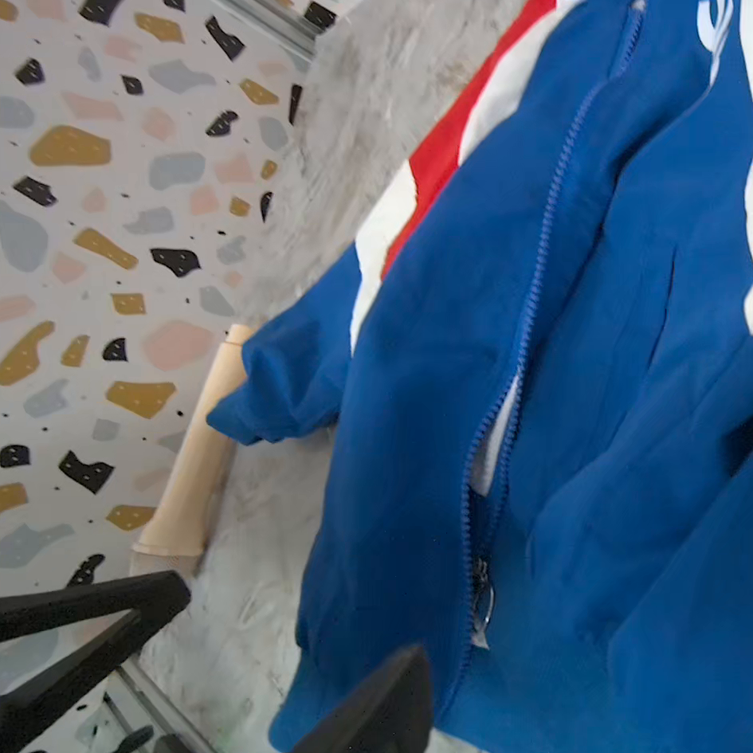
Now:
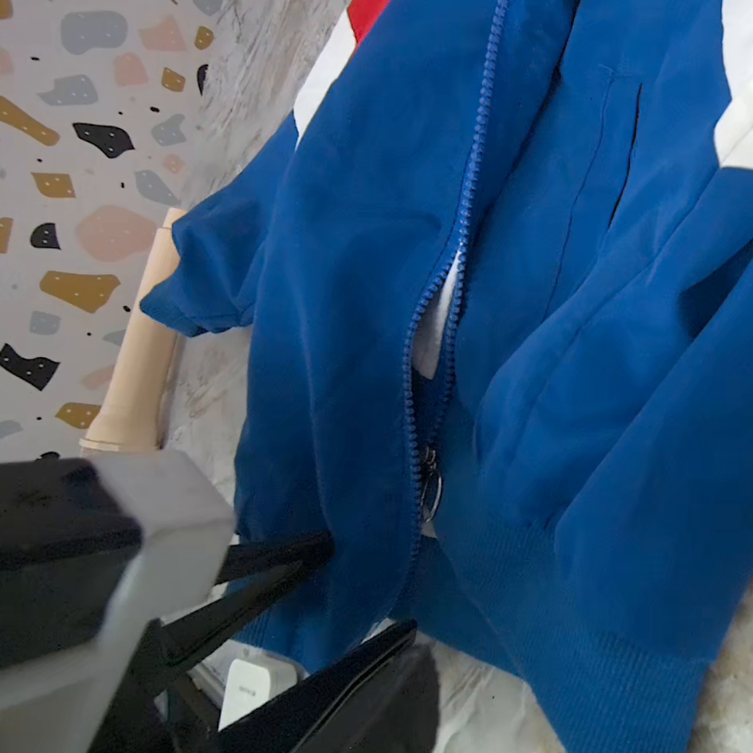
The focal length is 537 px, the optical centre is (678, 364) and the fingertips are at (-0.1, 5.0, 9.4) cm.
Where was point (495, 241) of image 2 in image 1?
[546, 372]
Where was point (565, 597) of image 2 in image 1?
[618, 710]
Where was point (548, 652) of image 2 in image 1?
out of view
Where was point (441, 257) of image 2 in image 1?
[497, 386]
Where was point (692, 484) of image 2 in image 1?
[735, 606]
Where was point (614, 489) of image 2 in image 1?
[665, 609]
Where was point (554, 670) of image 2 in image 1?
out of view
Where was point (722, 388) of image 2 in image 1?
out of view
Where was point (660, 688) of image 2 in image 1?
out of view
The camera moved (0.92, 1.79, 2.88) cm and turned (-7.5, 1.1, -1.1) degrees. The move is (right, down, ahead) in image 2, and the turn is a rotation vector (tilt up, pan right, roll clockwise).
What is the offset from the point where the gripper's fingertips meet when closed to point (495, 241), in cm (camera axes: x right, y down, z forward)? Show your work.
In image 1: (546, 372)
Lens distortion: small, but non-square pixels can throw off triangulation
Estimated depth ≈ 22.7 cm
Right of the camera ≈ -7.8 cm
Down from the camera ≈ -4.9 cm
Offset = (right, down, depth) - fingertips = (-7.8, -4.9, 22.7) - (-0.1, 5.0, 9.4) = (-7.7, -9.9, 13.3) cm
If I closed now, would that point be between the fingertips? no
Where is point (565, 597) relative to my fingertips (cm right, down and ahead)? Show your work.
In image 1: (618, 710)
Lens distortion: small
Corrected for the turn = (618, 710) rotated by (7.5, -1.1, 1.1) degrees = (607, 617)
Shift in x = 607 - 565 = 42 px
Pixels from centre = 607 - 678 = -71 px
Depth = (focal length × move right - pixels from centre × move ahead) / shift = (537 × 0.92 - (-71) × 2.88) / 42 = (494.04 - (-204.48)) / 42 = 698.52 / 42 = 16.6 cm
Right of the camera ≈ -3.5 cm
Down from the camera ≈ 6.7 cm
Offset = (right, down, depth) - fingertips = (-3.5, 6.7, 16.6) - (-0.1, 5.0, 9.4) = (-3.4, 1.7, 7.2) cm
If I closed now, would that point be between the fingertips? no
